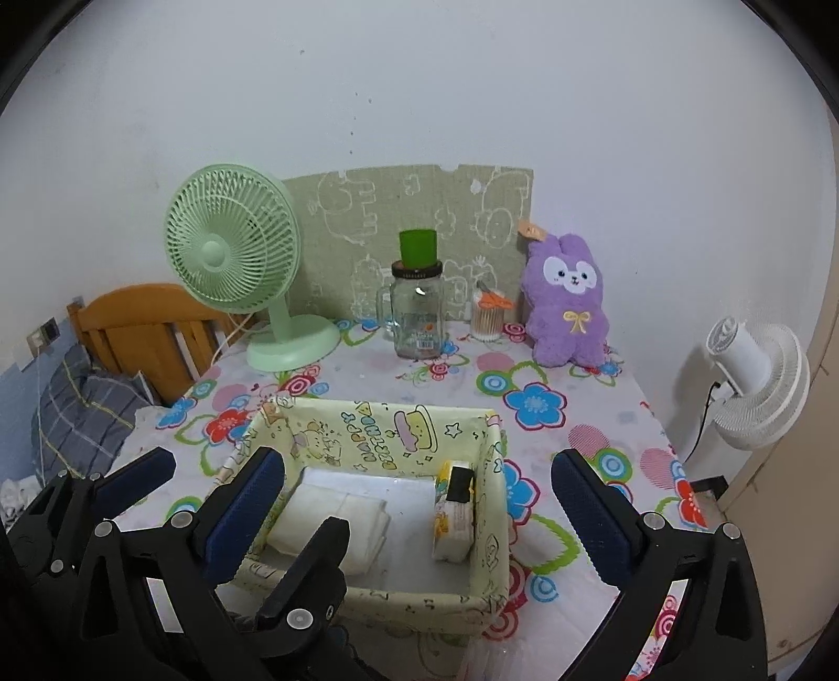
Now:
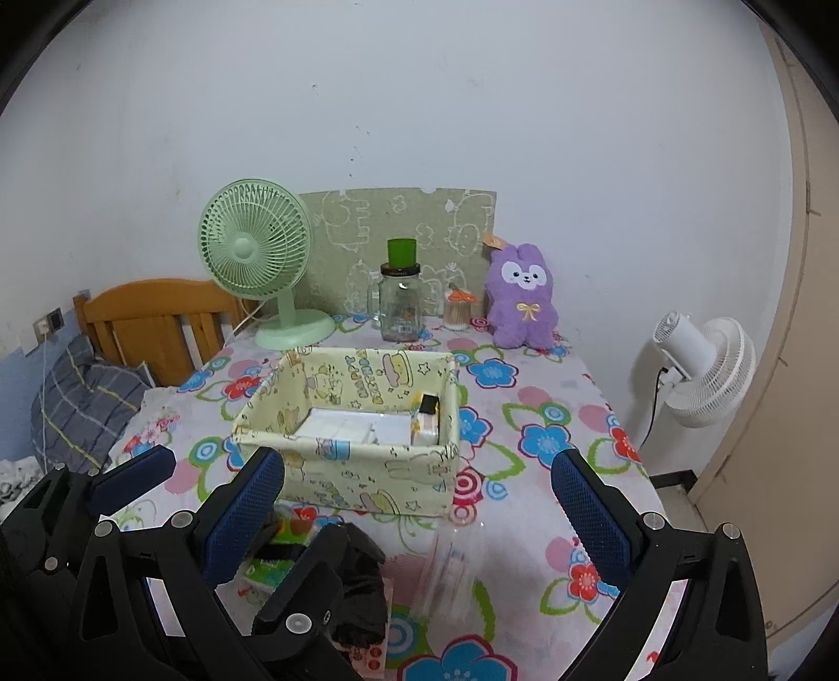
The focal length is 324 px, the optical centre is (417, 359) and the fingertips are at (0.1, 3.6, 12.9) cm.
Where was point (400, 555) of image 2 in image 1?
[419, 678]
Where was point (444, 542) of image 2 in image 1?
[477, 662]
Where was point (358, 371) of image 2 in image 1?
[361, 432]
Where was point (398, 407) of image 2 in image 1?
[417, 473]
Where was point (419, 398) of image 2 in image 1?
[447, 474]
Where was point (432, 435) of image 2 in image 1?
[466, 538]
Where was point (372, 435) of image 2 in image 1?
[383, 515]
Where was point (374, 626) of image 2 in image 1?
out of view
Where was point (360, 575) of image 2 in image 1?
out of view
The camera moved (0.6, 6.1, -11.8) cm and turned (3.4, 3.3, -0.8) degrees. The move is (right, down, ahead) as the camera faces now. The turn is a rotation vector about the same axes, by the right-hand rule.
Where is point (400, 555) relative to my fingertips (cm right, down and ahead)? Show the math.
Match in image 1: (419, 678)
Lens distortion: too large to triangulate
Depth by eye ≈ 24.5 cm
Right of the camera ≈ -1.4 cm
Down from the camera ≈ 17.2 cm
Offset = (right, down, depth) - fingertips = (-1.4, 17.2, 24.5) - (0.1, 3.6, 12.9) = (-1.5, 13.6, 11.6) cm
Would closing now pinch that exact spot? no
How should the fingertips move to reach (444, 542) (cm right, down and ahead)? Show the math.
Match in image 1: (477, 662)
Lens distortion: too large to triangulate
Depth by eye ≈ 24.0 cm
Right of the camera ≈ 2.3 cm
Down from the camera ≈ 15.4 cm
Offset = (right, down, depth) - fingertips = (2.3, 15.4, 24.0) - (0.1, 3.6, 12.9) = (2.2, 11.8, 11.1) cm
Would closing now pinch that exact spot? no
